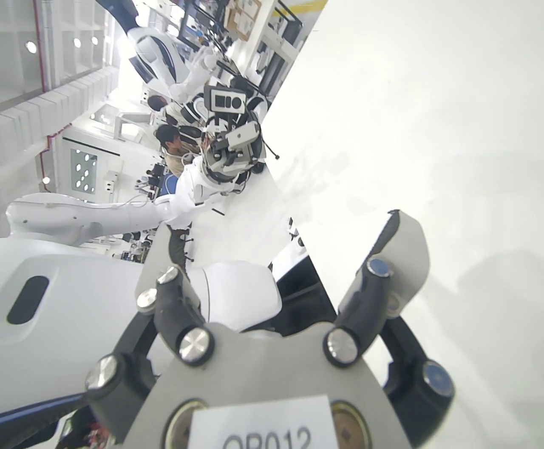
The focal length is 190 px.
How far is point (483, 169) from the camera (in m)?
0.18
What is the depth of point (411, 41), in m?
0.26
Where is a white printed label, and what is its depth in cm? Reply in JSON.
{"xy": [301, 423], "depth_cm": 4.8}
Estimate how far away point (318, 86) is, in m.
0.42
